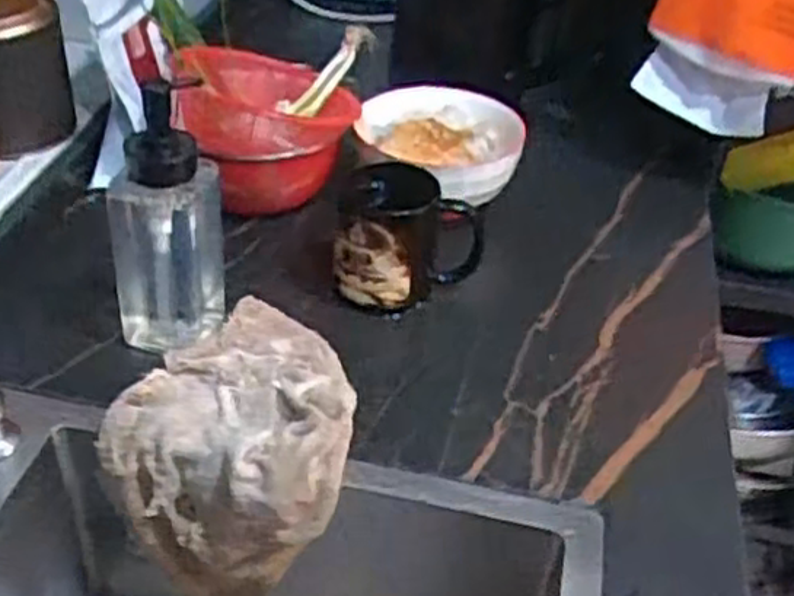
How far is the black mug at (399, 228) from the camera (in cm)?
75.7
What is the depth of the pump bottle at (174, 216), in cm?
68.8
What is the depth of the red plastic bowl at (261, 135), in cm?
87.7
